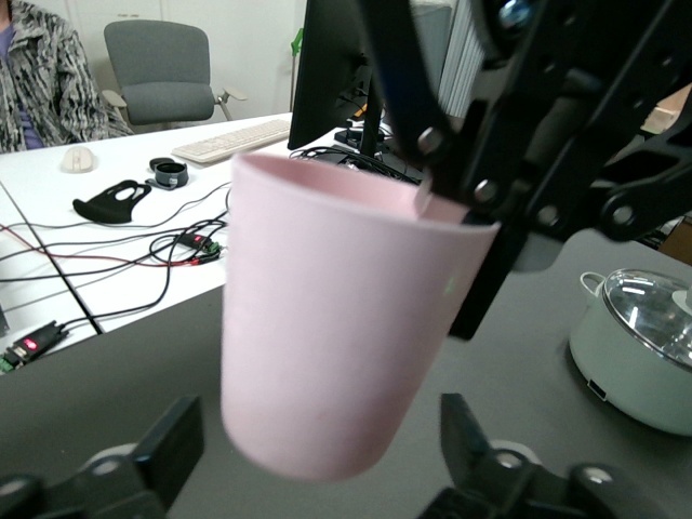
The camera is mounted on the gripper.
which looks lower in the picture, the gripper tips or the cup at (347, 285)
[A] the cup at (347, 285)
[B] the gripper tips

[B]

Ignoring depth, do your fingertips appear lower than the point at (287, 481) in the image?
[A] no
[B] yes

[A]

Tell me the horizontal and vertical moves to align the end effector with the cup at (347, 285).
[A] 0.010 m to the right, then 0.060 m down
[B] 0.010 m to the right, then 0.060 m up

[B]

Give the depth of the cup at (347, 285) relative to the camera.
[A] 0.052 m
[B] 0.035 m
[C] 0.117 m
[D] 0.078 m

[C]

